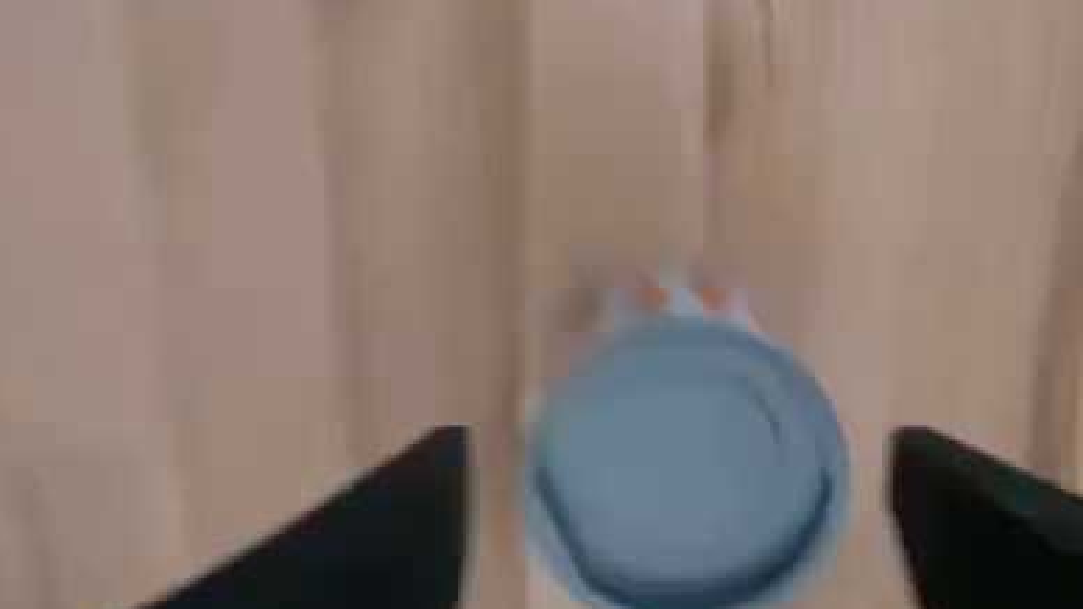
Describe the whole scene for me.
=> A round object with a blue-grey top, seen from above, sits on a pale wooden surface with visible grain. A little of its side shows at the far edge, whitish with orange-red marks. Two dark gripper fingers reach in from the bottom left and bottom right, and the picture is rather blurry.
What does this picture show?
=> It shows a blurry top-down view of a round, blue-grey-topped object on a light wood surface, between two dark gripper fingers.
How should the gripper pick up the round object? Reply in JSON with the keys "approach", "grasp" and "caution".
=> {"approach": "come down from above with the fingers open on either side", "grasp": "close evenly on opposite sides of the round body", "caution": "use gentle force, as the contents and stiffness are unknown"}
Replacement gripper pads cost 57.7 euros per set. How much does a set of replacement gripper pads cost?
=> 57.7 euros
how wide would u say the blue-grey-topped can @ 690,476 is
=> 6.3 cm
